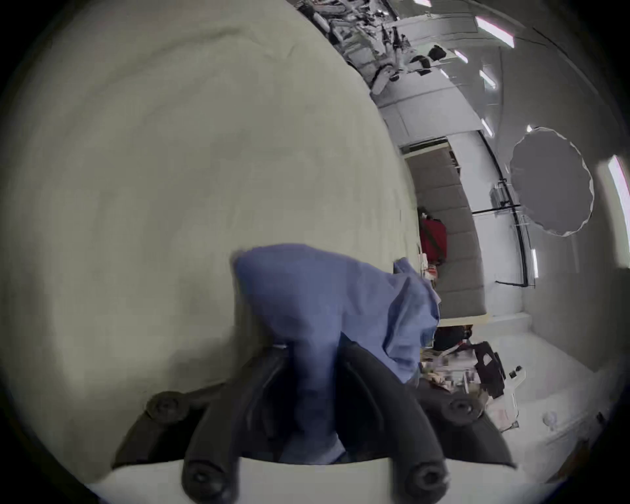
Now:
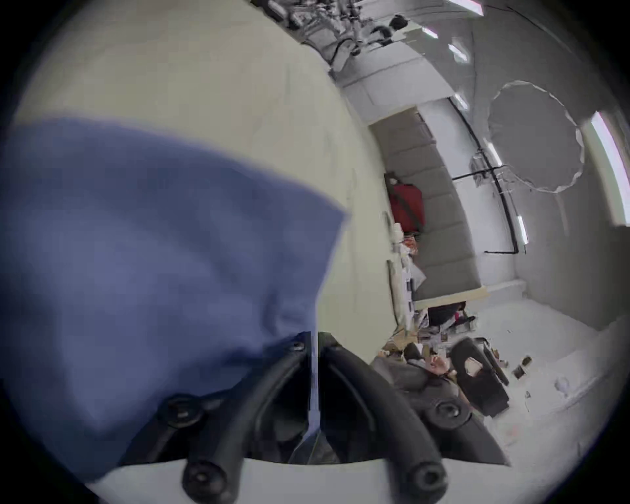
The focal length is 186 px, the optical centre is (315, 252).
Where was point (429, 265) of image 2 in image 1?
[444, 291]
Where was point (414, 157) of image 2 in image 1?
[444, 194]
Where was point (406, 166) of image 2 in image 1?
[434, 201]
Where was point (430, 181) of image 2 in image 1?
[454, 218]
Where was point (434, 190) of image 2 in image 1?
[457, 226]
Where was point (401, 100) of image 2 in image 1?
[433, 129]
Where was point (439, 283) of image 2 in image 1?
[451, 307]
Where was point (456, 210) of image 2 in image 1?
[473, 246]
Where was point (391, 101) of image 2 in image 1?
[424, 129]
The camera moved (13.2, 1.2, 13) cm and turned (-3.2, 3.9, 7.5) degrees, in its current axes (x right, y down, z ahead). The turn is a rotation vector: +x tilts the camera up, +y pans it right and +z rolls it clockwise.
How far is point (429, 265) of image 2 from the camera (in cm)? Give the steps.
In image 1: (444, 291)
Lens distortion: too large to triangulate
Estimated depth ≈ 78.4 cm
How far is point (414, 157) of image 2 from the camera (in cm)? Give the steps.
In image 1: (444, 194)
Lens distortion: too large to triangulate
Estimated depth ≈ 84.3 cm
